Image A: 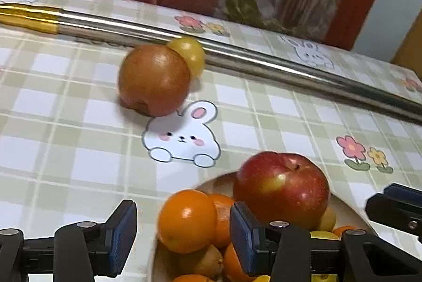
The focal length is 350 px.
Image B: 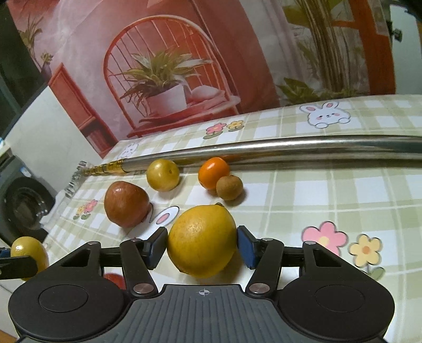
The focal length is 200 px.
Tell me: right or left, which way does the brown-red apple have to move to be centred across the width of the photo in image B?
Right.
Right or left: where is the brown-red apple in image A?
Right.
